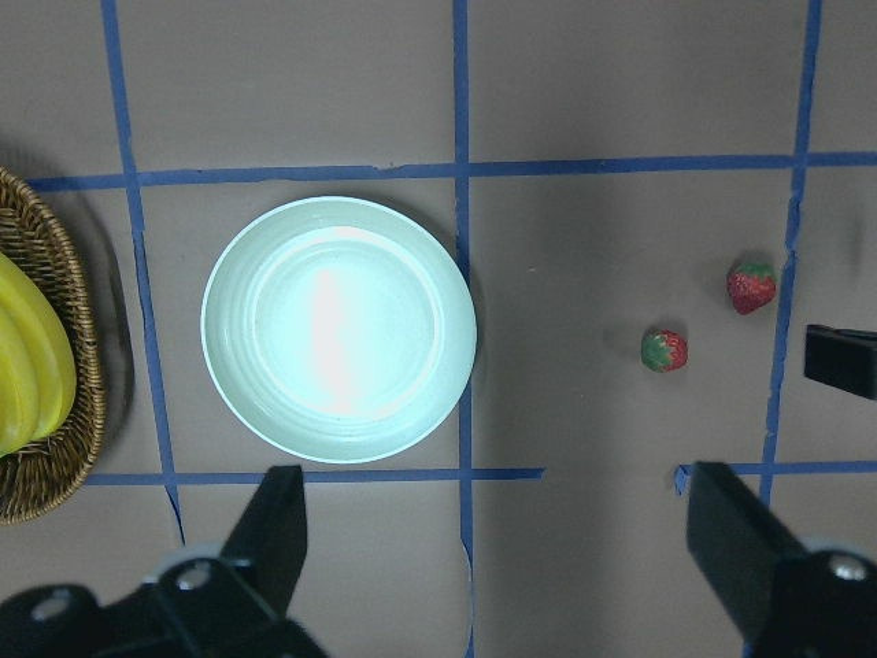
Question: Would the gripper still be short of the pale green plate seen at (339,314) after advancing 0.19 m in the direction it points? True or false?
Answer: true

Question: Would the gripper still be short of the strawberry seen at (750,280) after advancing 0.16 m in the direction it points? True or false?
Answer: true

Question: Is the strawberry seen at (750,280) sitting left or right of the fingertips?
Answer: Right, as far as I can tell.

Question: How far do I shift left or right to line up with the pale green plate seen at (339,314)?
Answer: Should be 0.099 m to the left.

